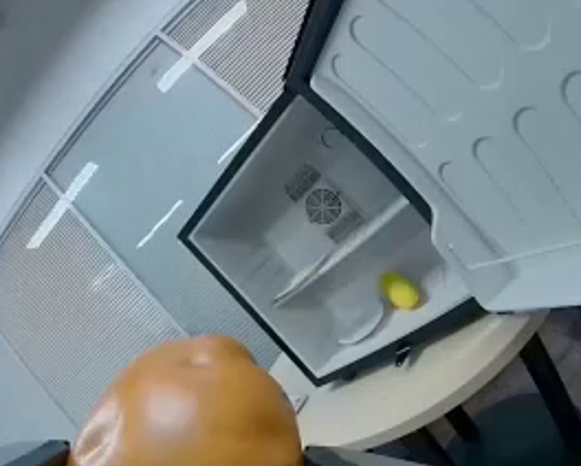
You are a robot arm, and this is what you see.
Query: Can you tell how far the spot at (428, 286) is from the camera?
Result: Estimated at 64.9cm.
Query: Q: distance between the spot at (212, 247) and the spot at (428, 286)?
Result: It comes to 44.1cm.
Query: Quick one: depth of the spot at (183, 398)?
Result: Approximately 6.7cm.
